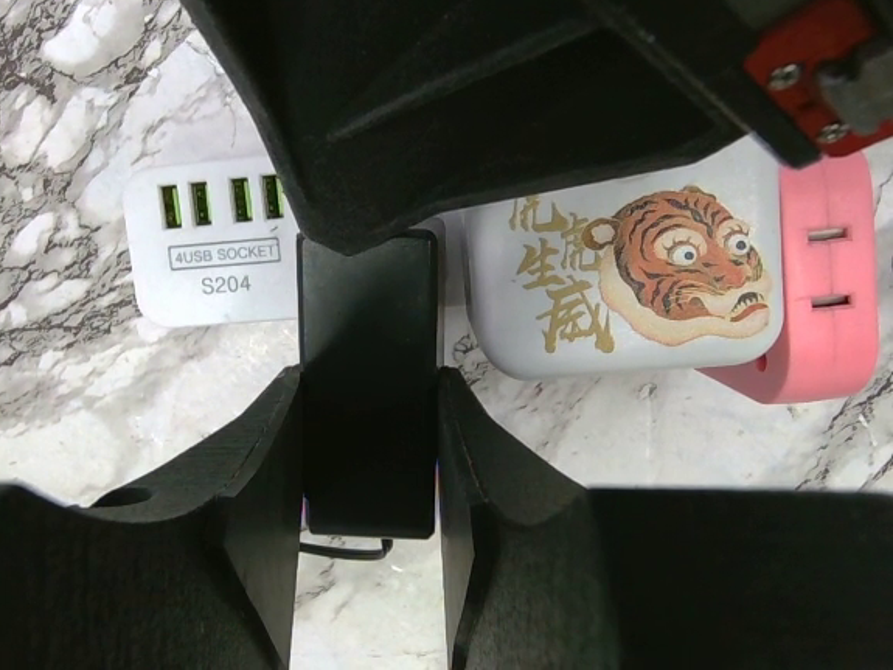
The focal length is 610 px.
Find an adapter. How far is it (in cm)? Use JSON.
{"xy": [211, 226], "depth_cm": 18.0}
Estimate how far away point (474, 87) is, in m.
0.081
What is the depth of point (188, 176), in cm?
17.9
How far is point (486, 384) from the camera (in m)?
0.210
